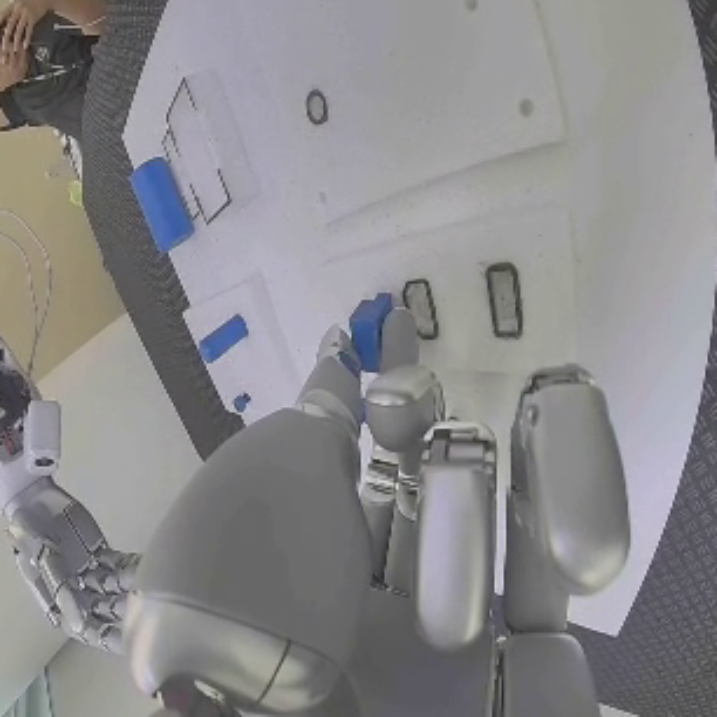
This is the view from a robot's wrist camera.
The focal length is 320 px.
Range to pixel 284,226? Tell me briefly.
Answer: Depth: 6.8 inches.
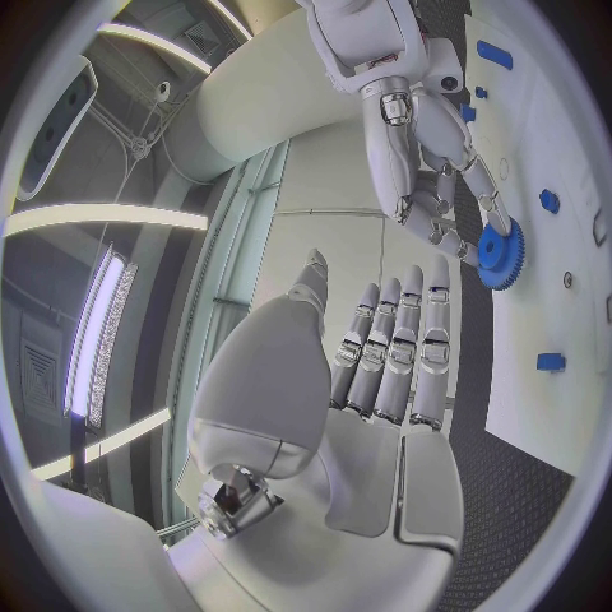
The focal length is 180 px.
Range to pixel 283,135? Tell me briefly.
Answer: Depth: 49.0 inches.
